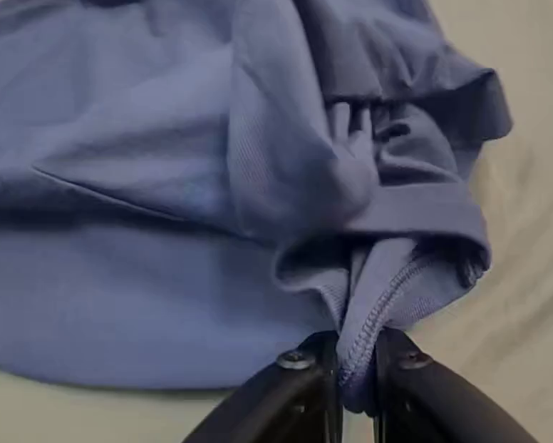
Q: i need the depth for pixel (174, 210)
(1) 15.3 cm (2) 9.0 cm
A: 1
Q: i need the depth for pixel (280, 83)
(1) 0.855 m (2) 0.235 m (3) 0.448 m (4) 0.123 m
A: 4
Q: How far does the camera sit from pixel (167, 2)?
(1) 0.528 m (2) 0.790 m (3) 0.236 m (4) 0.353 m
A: 3
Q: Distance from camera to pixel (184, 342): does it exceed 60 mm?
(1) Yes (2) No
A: 1
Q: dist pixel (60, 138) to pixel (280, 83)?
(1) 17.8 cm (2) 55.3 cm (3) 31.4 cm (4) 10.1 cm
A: 4
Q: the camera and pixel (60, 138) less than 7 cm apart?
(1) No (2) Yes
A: 1
